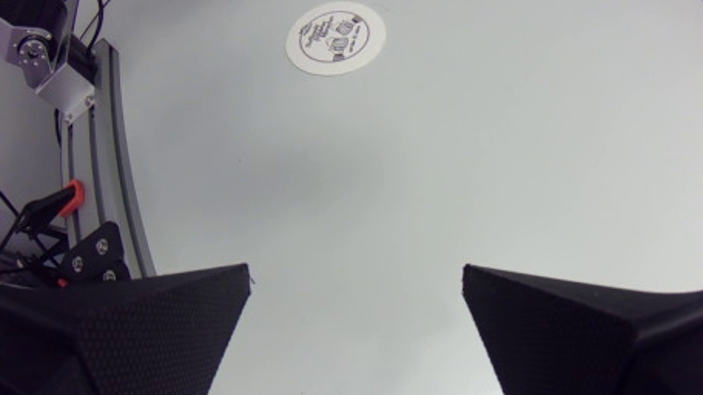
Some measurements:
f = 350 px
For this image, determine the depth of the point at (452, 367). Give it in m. About 0.230 m
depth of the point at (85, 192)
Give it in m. About 0.273 m
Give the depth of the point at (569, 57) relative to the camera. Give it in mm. About 286 mm
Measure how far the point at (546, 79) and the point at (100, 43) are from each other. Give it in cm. About 52.8 cm
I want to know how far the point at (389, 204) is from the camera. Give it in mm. About 271 mm
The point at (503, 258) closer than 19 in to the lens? Yes
